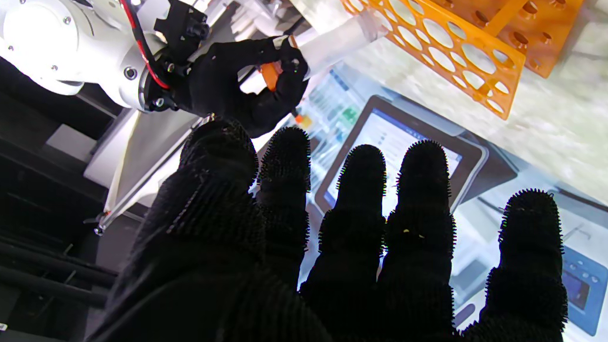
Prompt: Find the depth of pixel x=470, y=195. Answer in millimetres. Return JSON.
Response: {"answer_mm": 671}

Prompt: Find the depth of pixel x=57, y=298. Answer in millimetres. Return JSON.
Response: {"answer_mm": 2839}

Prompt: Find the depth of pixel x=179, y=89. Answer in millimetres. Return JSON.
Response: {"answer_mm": 321}

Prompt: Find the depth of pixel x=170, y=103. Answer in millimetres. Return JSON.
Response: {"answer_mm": 326}

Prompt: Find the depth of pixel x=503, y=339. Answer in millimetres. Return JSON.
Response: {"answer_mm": 89}

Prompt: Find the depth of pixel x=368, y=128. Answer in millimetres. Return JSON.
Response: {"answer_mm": 939}

